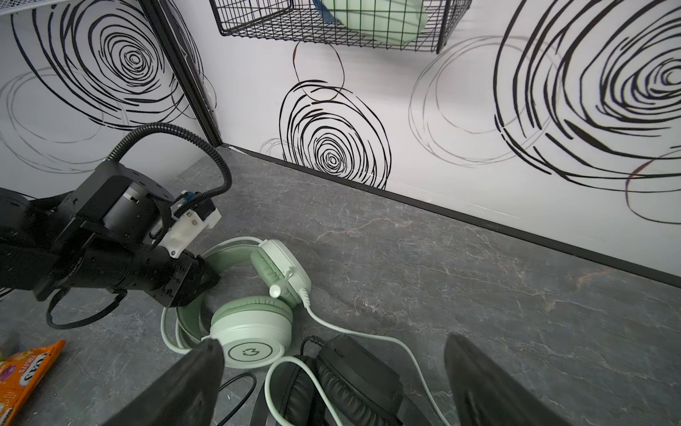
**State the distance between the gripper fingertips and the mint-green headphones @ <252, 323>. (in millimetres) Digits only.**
194

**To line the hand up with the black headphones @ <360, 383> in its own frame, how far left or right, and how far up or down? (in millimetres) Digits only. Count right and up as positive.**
(28, -147)

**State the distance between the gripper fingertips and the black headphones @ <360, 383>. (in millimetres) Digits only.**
165

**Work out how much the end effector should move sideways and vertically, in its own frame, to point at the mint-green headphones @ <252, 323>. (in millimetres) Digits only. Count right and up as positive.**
(-85, -129)

